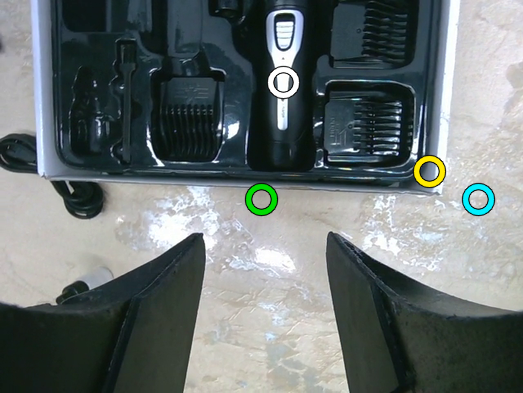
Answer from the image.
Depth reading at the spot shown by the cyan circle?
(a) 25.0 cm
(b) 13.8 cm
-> a
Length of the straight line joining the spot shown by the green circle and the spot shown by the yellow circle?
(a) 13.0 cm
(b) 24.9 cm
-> a
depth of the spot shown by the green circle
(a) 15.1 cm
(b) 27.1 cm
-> b
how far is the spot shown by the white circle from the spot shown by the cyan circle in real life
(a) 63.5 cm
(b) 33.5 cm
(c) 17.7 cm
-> c
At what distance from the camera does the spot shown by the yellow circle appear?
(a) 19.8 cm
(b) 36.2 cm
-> a
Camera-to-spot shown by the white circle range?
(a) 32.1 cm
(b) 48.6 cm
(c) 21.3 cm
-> c
